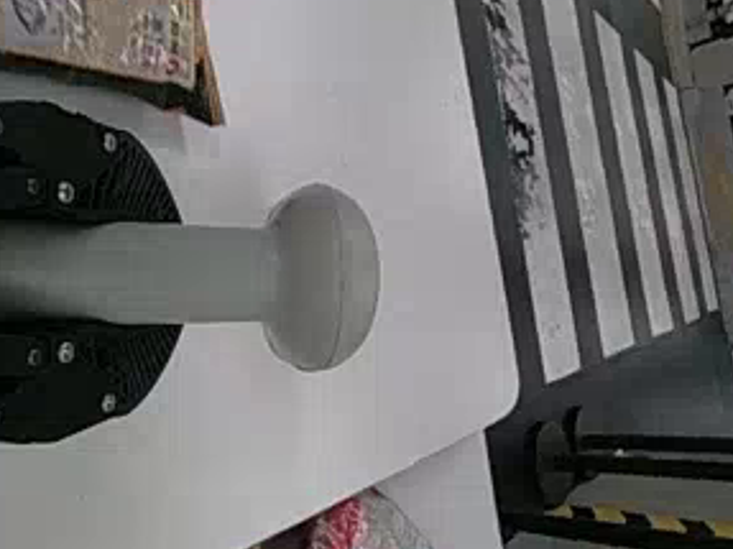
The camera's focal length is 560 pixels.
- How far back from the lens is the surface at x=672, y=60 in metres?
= 5.597
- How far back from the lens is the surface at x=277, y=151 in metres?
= 0.370
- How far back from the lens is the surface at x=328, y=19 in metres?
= 0.432
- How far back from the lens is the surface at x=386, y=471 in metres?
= 0.401
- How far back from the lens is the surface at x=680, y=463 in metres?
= 1.892
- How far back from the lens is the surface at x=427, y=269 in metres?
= 0.477
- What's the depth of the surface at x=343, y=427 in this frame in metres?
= 0.376
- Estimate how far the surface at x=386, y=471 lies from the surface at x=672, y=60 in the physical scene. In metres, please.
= 6.454
